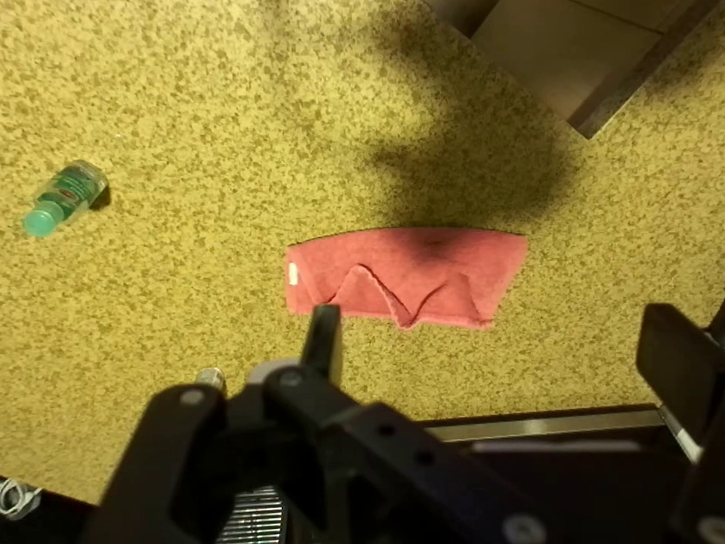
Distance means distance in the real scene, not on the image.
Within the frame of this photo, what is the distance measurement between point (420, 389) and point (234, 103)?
1.423 ft

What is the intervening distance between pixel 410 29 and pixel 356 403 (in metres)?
0.48

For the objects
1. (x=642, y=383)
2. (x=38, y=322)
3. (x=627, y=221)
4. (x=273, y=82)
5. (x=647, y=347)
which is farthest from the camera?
(x=642, y=383)

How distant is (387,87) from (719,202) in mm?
408

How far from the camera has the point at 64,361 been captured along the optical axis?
0.70 m

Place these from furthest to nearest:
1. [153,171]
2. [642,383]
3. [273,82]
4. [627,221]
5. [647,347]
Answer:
[642,383], [627,221], [153,171], [273,82], [647,347]

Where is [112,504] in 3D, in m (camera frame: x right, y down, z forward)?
(-0.037, 0.034, 0.083)

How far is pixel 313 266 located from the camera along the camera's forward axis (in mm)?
640

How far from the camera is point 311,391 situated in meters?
0.11

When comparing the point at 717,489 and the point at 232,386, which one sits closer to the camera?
the point at 717,489

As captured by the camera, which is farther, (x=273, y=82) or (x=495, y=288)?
(x=495, y=288)

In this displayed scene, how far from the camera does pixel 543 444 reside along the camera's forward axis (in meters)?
0.78

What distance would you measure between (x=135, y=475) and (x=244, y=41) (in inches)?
19.61

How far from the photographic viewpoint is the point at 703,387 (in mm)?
126

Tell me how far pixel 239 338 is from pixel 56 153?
280 mm

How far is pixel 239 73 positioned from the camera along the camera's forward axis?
1.741ft

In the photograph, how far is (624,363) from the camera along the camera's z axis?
0.74 metres

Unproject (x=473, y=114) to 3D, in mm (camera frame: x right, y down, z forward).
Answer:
(113, -160, 556)

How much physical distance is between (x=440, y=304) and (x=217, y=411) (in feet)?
1.80

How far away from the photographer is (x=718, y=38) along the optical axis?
52.2 centimetres

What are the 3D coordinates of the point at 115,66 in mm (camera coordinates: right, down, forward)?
(-230, -191, 530)

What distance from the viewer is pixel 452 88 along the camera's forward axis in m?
0.54

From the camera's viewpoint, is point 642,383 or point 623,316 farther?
point 642,383
